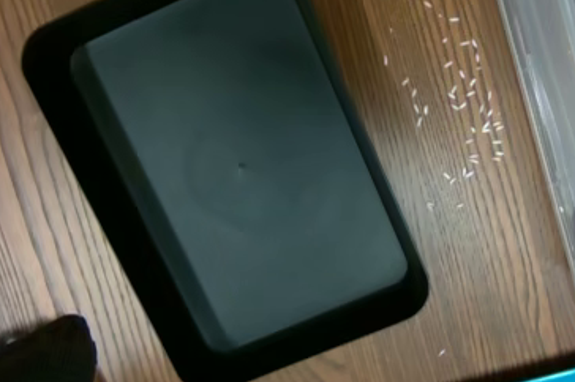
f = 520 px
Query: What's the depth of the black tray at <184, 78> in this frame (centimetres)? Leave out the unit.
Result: 36.4
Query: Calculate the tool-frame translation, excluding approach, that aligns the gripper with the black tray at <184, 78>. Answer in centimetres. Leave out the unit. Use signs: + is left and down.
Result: [11.2, 3.3]
